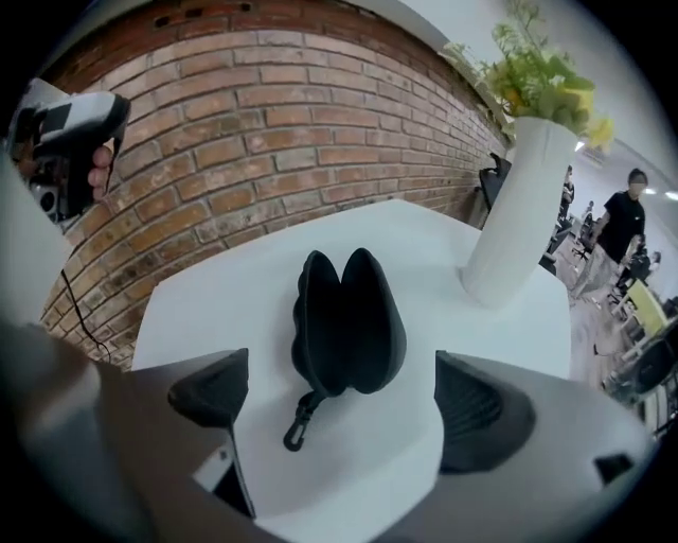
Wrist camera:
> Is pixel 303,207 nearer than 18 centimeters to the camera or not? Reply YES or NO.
NO
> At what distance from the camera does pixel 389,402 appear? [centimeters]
11.6 centimeters
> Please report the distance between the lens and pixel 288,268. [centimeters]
26.9 centimeters
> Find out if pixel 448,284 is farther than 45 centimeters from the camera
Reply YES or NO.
NO
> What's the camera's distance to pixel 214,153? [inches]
10.0 inches
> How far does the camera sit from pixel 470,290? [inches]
7.6 inches
